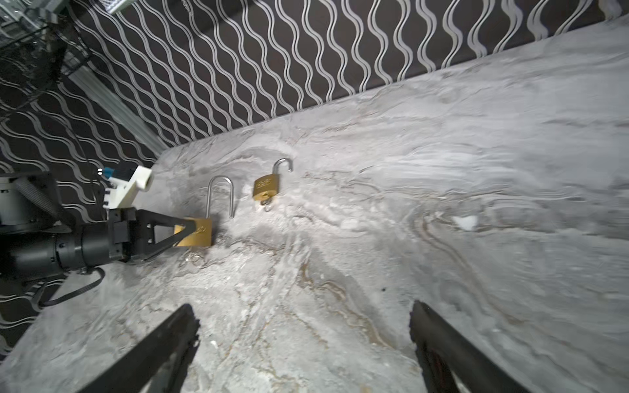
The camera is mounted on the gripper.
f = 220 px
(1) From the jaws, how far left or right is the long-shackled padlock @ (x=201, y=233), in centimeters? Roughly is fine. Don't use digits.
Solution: left by seventeen centimetres
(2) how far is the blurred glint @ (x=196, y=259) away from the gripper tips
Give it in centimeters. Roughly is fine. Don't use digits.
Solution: thirty-five centimetres
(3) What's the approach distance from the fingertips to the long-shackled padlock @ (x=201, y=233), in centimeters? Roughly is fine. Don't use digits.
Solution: twenty-four centimetres
